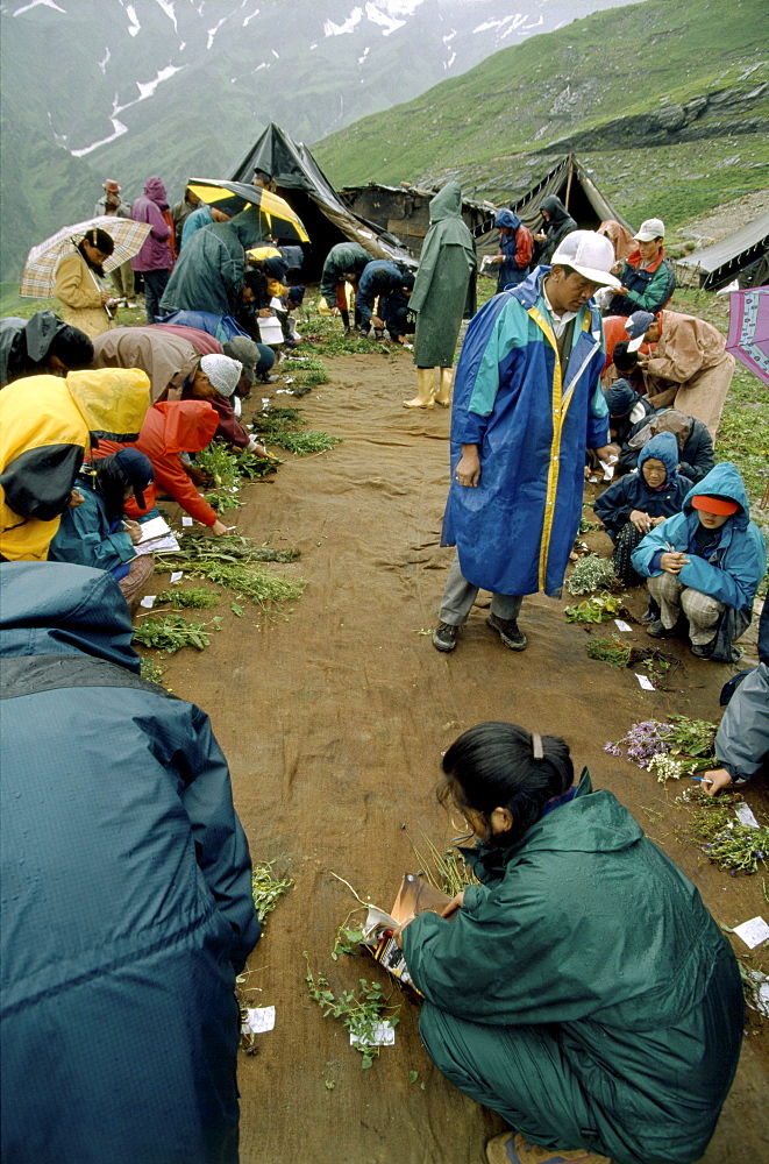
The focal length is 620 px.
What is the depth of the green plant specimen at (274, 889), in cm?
246.3
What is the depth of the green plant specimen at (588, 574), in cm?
466.4
